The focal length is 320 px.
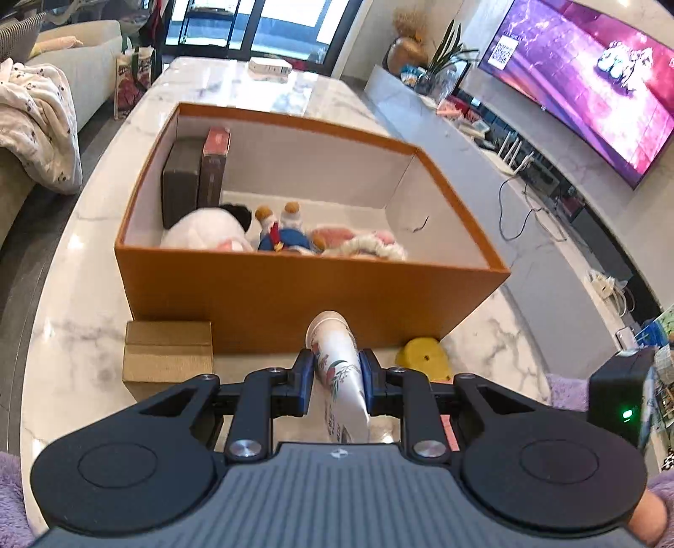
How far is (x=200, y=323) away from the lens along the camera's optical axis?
0.186m

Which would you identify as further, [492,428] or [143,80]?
[143,80]

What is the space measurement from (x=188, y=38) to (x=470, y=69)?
7.151 ft

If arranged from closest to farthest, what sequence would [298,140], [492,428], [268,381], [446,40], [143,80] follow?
1. [492,428]
2. [268,381]
3. [298,140]
4. [143,80]
5. [446,40]

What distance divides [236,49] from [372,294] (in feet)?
9.322

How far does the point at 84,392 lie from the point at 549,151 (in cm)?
172.9

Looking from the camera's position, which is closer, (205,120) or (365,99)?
(205,120)

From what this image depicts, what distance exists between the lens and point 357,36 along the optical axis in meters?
2.124

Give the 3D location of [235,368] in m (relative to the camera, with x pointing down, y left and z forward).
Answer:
(0.068, 0.078, 0.223)

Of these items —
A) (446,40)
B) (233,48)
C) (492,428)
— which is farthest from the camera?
(233,48)

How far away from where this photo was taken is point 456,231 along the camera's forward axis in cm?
31.4

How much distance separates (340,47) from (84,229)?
2.883 metres

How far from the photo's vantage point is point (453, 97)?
1.721 m

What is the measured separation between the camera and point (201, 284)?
0.528 ft

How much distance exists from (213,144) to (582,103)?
1.430 m

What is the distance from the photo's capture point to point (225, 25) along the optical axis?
1.791m

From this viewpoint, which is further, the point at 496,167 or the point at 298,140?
the point at 496,167

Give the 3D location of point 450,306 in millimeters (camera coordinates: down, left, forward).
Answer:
(24, -97, 263)

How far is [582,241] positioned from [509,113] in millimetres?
795

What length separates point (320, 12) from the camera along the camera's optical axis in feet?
6.713

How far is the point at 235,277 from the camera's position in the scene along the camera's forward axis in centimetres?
16.4

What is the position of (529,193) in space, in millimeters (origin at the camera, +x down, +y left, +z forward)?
(-392, -876, 1220)

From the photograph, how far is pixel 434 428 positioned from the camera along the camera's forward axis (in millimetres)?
65
